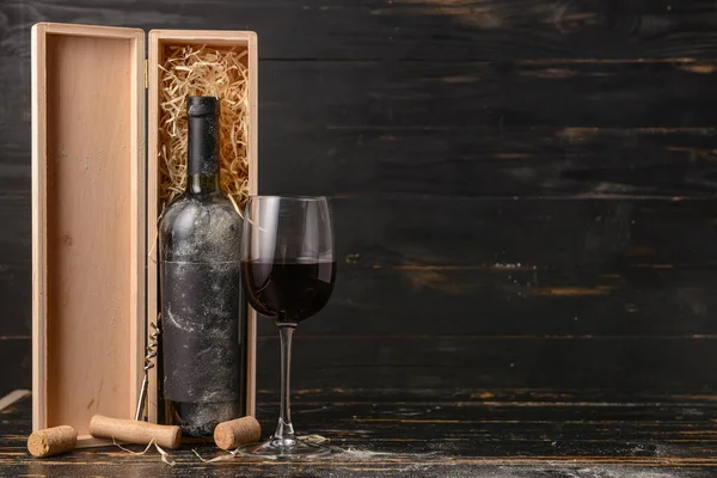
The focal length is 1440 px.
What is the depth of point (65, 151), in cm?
125.4
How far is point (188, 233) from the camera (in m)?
1.226
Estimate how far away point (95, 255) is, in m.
1.261
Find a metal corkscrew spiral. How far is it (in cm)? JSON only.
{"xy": [148, 367], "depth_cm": 124.9}
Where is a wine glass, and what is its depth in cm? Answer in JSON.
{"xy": [288, 287], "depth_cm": 119.0}
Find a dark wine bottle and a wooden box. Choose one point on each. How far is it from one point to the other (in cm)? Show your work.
Dark wine bottle: pixel (202, 288), depth ≈ 122.9 cm
Wooden box: pixel (100, 216), depth ≈ 126.4 cm
Difference across the image ≈ 11.2 cm
Depth difference = 126.4 - 122.9 = 3.5 cm
Straight-line distance = √(difference across the image² + depth difference²) = √(11.2² + 3.5²) = 11.7 cm
